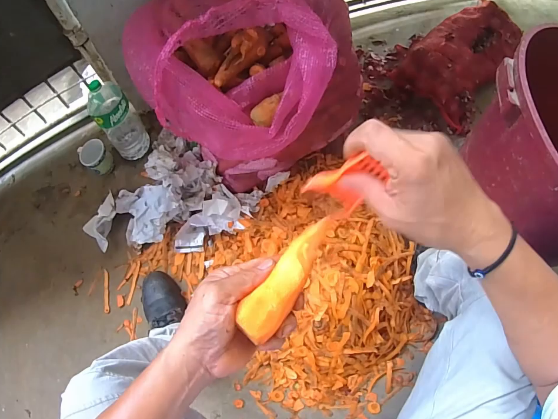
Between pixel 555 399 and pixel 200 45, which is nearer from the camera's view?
pixel 555 399

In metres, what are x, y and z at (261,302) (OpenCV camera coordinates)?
(-0.016, 0.081, 0.311)

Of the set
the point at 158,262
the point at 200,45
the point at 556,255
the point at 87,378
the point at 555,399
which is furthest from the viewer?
the point at 158,262

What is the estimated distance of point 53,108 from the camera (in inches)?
42.70

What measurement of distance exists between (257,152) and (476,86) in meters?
0.731

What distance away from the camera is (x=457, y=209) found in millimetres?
247

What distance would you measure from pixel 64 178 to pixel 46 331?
48.8cm

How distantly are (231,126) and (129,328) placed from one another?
1.971ft

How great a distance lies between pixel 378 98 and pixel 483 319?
830 mm

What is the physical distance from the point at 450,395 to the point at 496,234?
0.220 metres

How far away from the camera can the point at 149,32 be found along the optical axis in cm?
60.1

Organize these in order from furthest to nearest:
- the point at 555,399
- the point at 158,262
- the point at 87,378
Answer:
the point at 158,262 → the point at 87,378 → the point at 555,399

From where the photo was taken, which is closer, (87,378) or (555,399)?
(555,399)

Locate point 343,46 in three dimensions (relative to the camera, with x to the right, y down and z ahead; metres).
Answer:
(0.126, -0.333, 0.675)

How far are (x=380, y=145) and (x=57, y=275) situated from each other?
41.24 inches

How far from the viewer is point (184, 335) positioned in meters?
0.297

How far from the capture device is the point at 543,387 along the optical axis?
0.270m

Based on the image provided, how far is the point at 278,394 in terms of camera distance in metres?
0.787

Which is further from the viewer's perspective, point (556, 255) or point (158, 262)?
point (158, 262)

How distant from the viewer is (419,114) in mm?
1008

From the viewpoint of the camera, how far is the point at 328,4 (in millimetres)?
646

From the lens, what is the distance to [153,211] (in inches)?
35.28

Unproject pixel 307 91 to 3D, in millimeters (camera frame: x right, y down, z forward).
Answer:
(46, -200, 590)
